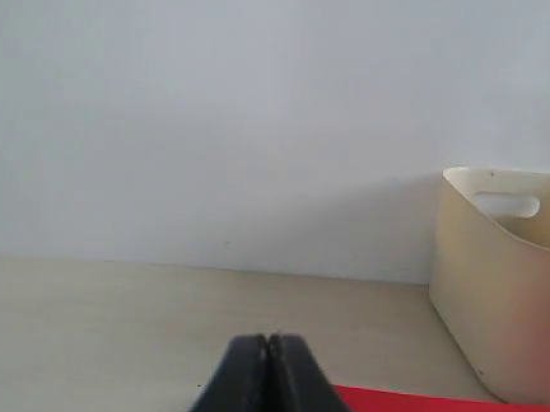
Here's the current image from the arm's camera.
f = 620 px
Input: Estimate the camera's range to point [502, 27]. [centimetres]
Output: ~62.3 centimeters
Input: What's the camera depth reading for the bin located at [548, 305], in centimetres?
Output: ~47.7 centimeters
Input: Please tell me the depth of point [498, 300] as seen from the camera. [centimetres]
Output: ~51.8 centimeters
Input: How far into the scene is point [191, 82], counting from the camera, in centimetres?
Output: ~63.6 centimeters
